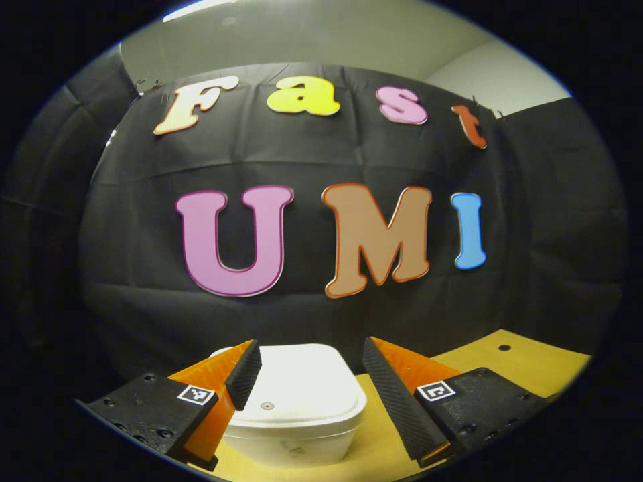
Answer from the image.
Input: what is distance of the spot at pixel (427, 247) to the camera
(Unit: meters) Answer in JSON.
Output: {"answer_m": 0.550}
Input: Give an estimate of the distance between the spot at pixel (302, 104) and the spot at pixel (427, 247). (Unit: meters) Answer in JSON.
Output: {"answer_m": 0.612}
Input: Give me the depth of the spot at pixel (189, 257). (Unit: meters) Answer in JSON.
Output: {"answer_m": 0.442}
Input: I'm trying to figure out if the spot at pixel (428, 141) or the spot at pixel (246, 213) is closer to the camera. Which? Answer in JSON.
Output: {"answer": "spot at pixel (246, 213)"}
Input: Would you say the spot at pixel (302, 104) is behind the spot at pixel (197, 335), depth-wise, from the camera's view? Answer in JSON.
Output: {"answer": true}
